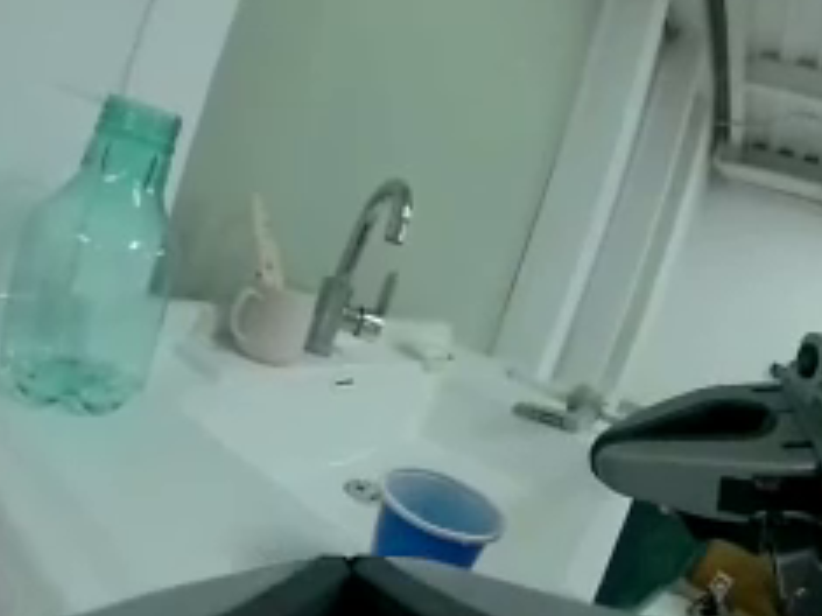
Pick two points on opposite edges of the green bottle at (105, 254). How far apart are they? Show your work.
Actual span ≈ 11.2 cm
Opposite edges: (22, 238), (166, 267)
Span in pixels = √((166 - 22)² + (267 - 238)²) = 147 px
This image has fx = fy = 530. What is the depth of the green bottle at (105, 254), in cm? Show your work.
Depth = focal length · actual span / span in pixels = 530 · 11.2 / 147 = 40.4 cm
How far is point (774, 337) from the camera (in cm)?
335.1
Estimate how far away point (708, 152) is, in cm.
340.3
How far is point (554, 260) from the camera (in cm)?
181.7
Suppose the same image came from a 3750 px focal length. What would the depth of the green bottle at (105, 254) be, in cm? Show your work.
Depth = focal length · actual span / span in pixels = 3750 · 11.2 / 147 = 285.7 cm
